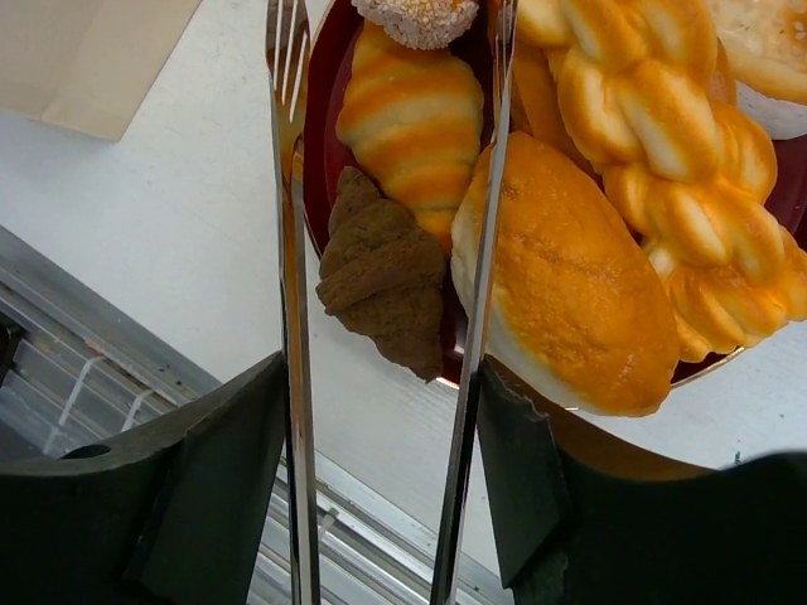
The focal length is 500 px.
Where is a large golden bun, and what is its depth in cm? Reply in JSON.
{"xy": [581, 311], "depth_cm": 20.7}
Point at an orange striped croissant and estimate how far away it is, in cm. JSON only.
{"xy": [410, 116], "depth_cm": 25.6}
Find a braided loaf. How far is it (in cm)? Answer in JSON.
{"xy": [685, 164], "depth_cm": 19.9}
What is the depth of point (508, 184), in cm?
21.9
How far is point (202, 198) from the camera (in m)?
0.34
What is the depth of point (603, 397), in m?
0.22
